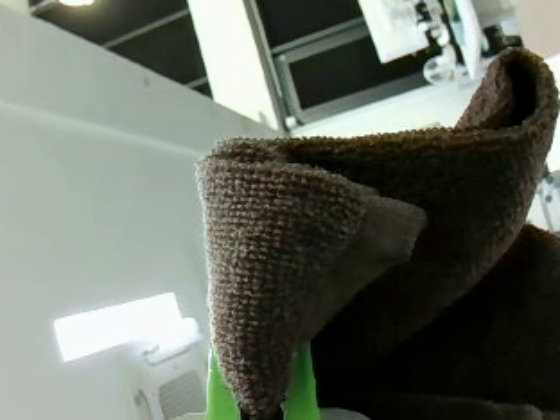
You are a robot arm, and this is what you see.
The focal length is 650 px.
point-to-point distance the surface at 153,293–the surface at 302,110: 3.8 meters
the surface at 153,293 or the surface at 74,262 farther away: the surface at 153,293
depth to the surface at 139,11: 6.4 meters
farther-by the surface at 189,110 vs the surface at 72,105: 1.4 meters
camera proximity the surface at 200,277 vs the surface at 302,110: the surface at 200,277
